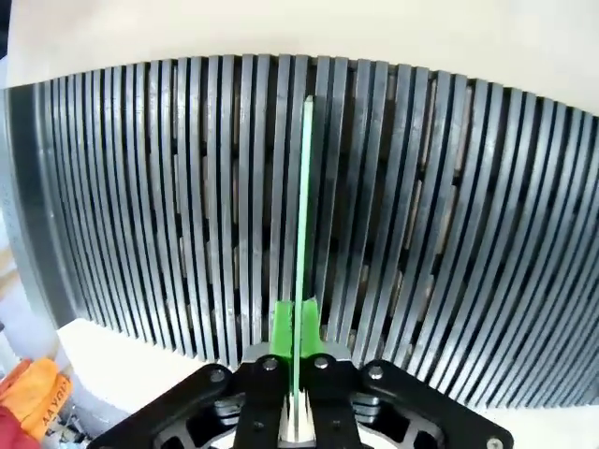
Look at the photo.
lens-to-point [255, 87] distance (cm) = 13.9
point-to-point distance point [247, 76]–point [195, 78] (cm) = 2.6
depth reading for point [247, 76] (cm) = 13.5
